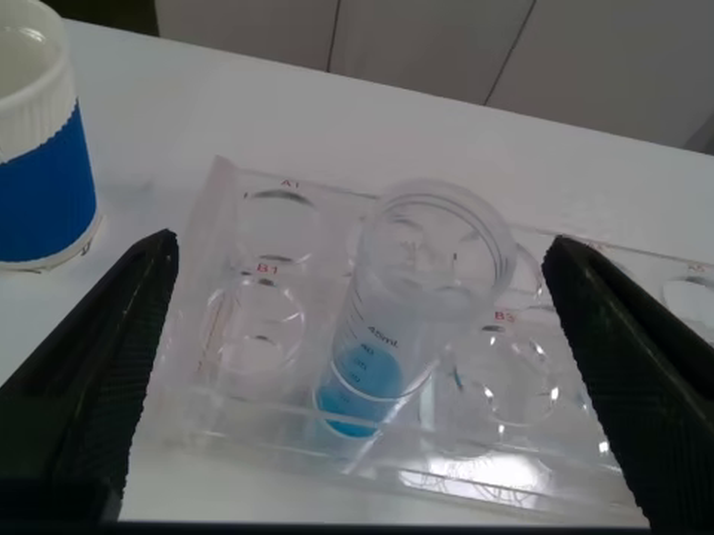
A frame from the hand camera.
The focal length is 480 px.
Could you figure out which of the spot at pixel (91,265) and the spot at pixel (603,57) is farther away? The spot at pixel (603,57)
What's the difference between how far the spot at pixel (458,118) is and how far the spot at pixel (223,430) is from the camera in inches? Say it as you would aloud. Five inches
From where this photo was taken, how far away is the spot at pixel (394,128) in inches? Say it as you would aloud. Twelve inches
